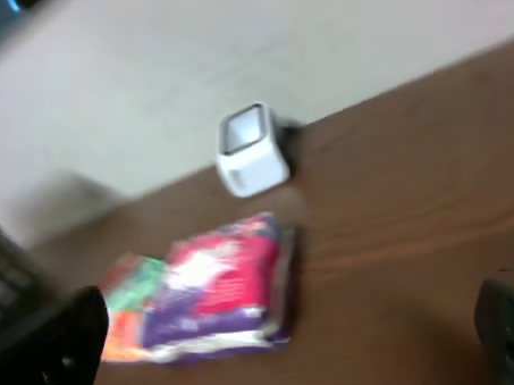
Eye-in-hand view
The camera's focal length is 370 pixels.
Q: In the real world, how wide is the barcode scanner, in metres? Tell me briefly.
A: roughly 0.090 meters
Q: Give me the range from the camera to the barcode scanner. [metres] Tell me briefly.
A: About 0.489 meters from the camera.
